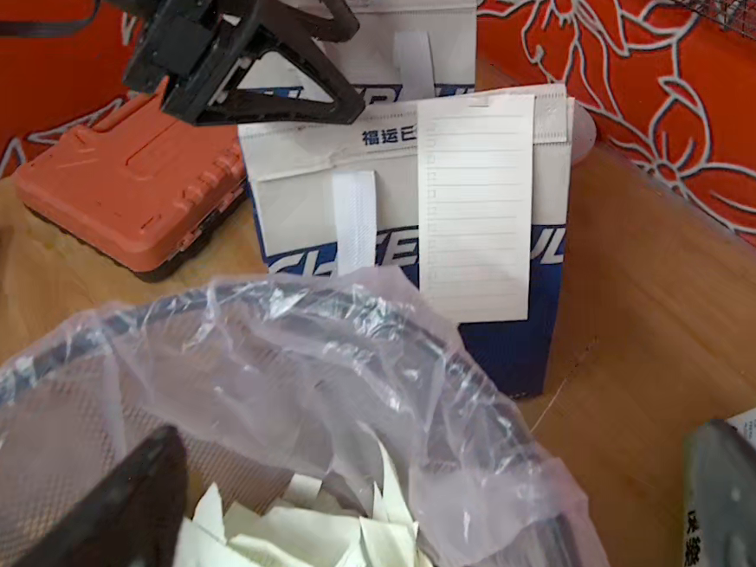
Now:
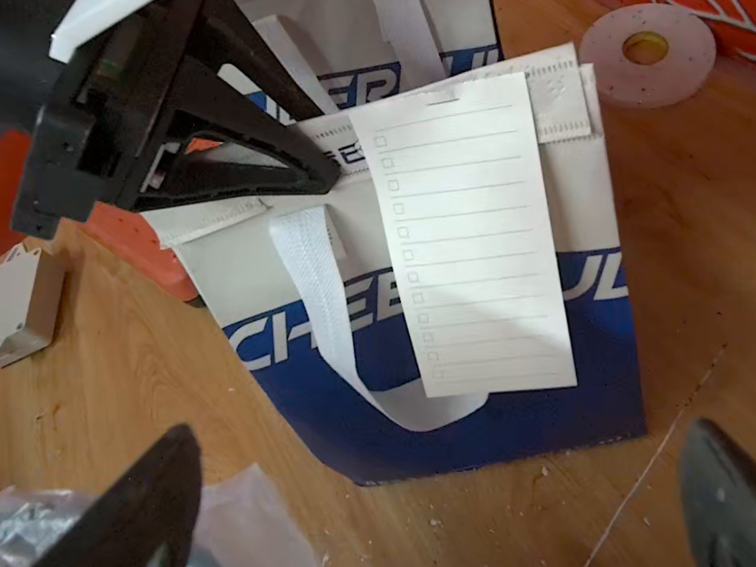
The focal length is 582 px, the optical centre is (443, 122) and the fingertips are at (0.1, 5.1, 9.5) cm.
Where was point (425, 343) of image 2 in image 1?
[429, 279]
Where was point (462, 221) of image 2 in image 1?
[473, 190]
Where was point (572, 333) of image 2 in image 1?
[530, 282]
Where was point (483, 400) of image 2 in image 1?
[455, 331]
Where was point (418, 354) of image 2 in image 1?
[422, 288]
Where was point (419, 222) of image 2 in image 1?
[444, 187]
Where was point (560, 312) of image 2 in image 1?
[526, 265]
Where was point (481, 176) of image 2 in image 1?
[492, 160]
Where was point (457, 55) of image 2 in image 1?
[445, 87]
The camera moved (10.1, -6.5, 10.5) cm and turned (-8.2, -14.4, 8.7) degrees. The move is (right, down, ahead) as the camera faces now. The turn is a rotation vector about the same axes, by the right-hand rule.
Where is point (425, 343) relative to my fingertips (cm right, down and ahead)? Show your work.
In image 1: (429, 279)
Lens distortion: small
With the camera's turn undone = (429, 279) rotated by (8.2, 14.4, -8.7) degrees = (594, 185)
Shift in x = 594 − 425 = 169 px
Pixels from centre = 594 − 443 = 151 px
Depth = (focal length × move right − pixels from centre × move ahead) / shift = (582 × 10.1 − 151 × 10.5) / 169 = (5878.2 − 1585.5) / 169 = 4292.7 / 169 = 25.4 cm
Right of the camera ≈ -0.8 cm
Down from the camera ≈ 9.0 cm
From the fingertips = (right, down, depth) − fingertips = (-0.8, 9.0, 25.4) − (0.1, 5.1, 9.5) = (-0.9, 3.9, 15.9) cm
Between the fingers? no
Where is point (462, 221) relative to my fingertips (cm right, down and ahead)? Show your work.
In image 1: (473, 190)
Lens distortion: small
With the camera's turn undone = (473, 190) rotated by (8.2, 14.4, -8.7) degrees = (628, 90)
Shift in x = 628 − 462 = 166 px
Pixels from centre = 628 − 443 = 185 px
Depth = (focal length × move right − pixels from centre × move ahead) / shift = (582 × 10.1 − 185 × 10.5) / 166 = (5878.2 − 1942.5) / 166 = 3935.7 / 166 = 23.7 cm
Right of the camera ≈ 0.8 cm
Down from the camera ≈ 3.8 cm
From the fingertips = (right, down, depth) − fingertips = (0.8, 3.8, 23.7) − (0.1, 5.1, 9.5) = (0.7, -1.3, 14.2) cm
Between the fingers? no
